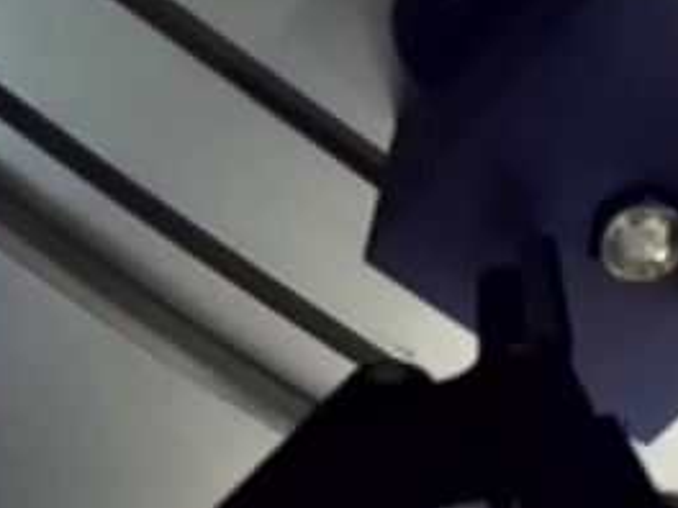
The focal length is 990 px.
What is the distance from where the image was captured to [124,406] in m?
0.29

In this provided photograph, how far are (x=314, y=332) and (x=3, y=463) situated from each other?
121 mm

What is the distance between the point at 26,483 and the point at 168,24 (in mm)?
167

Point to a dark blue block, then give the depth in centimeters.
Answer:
(512, 124), 17.1 centimeters

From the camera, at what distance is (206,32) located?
0.25 m

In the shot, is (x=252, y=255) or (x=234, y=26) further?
(x=252, y=255)

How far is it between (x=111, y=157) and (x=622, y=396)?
0.488 ft

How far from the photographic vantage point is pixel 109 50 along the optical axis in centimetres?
24.9

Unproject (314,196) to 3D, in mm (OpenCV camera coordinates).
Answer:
(-6, -15, 261)

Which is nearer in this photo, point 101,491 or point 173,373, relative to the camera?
point 173,373

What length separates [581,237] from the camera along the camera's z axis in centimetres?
17.9

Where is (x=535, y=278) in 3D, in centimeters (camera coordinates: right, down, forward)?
(3.2, 0.4, 15.7)

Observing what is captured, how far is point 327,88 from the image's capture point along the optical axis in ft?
0.81

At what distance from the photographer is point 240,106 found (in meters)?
0.25

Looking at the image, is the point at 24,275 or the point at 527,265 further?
the point at 24,275

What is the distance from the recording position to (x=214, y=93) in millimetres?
251

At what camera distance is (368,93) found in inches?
9.66

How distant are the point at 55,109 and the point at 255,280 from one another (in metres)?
0.07
